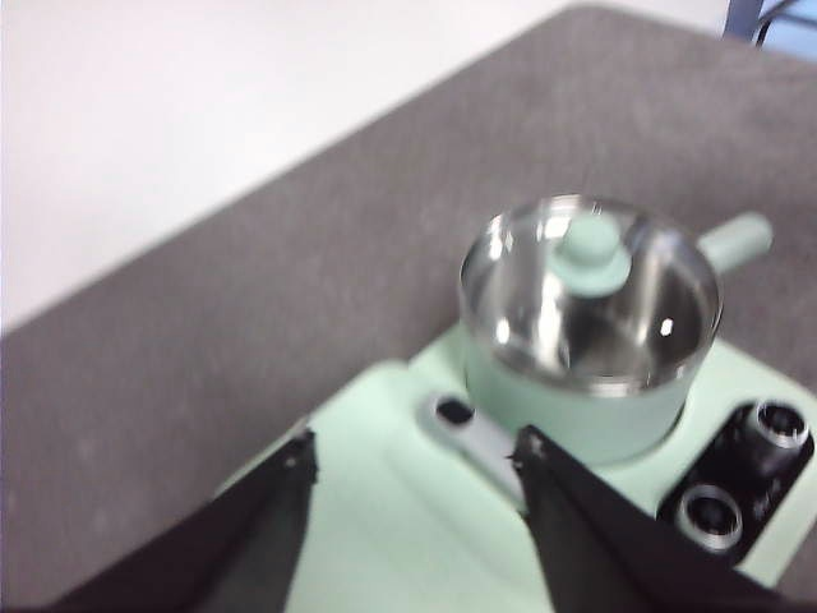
<question>Suppose the pot handle is centered in the frame; which way should the camera turn to center the lid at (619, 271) instead, right or left?</question>
<answer>left</answer>
<question>Which border of the frame, right or left, lies furthest from the lid?</question>
<answer>left</answer>
<question>If the pot handle were pushed to the left in the image, would it end up nearer the photo's centre?</question>
<answer>yes</answer>
